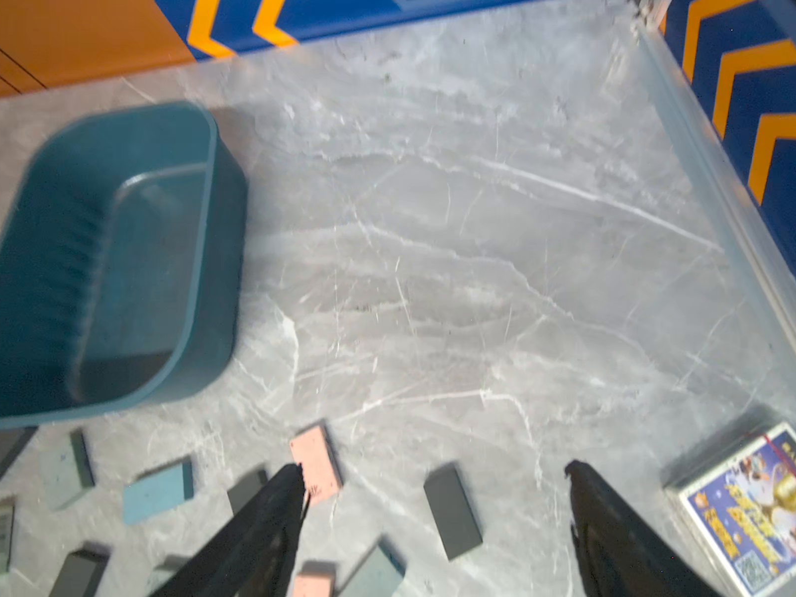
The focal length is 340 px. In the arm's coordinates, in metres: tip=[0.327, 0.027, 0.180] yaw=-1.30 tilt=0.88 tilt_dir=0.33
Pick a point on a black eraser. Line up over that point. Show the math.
Black eraser: pixel (452, 510)
Going straight down, the gripper lands at: (454, 464)
Offset right in the picture ≈ -0.002 m
Offset up in the picture ≈ -0.027 m
Picture right, in the arm's axes = (cos(yaw), sin(yaw)) = (cos(-1.30), sin(-1.30)) = (0.267, -0.964)
Picture up, in the arm's axes = (-sin(yaw), cos(yaw)) = (0.964, 0.267)
Move = offset right × picture right + offset up × picture up = -0.002 × (0.267, -0.964) + (-0.027) × (0.964, 0.267) = (-0.027, -0.005) m
Target = tip + move = (0.327, 0.027) + (-0.027, -0.005) = (0.300, 0.022) m
Length of the move = √((-0.027)² + (-0.005)²) = 0.027 m
Lined up already (within 0.02 m)? 0.027 ≥ 0.02, so no
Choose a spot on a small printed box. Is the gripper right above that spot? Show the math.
Small printed box: pixel (765, 509)
Going straight down, the gripper lands at: (454, 464)
Offset right in the picture ≈ 0.192 m
Offset up in the picture ≈ -0.021 m
Picture right, in the arm's axes = (cos(yaw), sin(yaw)) = (cos(-1.30), sin(-1.30)) = (0.267, -0.964)
Picture up, in the arm's axes = (-sin(yaw), cos(yaw)) = (0.964, 0.267)
Move = offset right × picture right + offset up × picture up = 0.192 × (0.267, -0.964) + (-0.021) × (0.964, 0.267) = (0.031, -0.191) m
Target = tip + move = (0.327, 0.027) + (0.031, -0.191) = (0.358, -0.164) m
Length of the move = √(0.031² + (-0.191)²) = 0.193 m
Lined up (within 0.02 m)? 0.193 ≥ 0.02, so no
